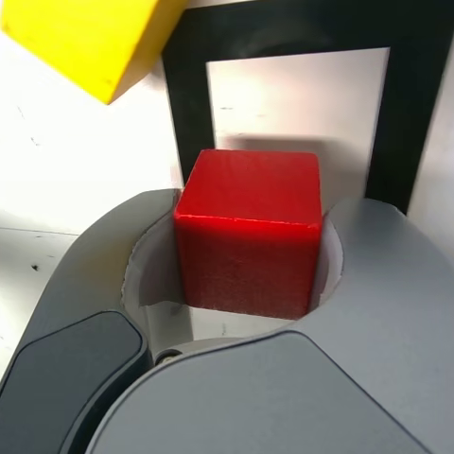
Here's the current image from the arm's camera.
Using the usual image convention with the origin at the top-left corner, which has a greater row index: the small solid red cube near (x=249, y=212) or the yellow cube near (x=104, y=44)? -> The small solid red cube
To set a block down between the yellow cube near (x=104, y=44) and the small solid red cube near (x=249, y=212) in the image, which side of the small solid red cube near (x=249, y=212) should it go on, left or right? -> Left
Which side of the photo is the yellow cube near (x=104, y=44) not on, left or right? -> Right
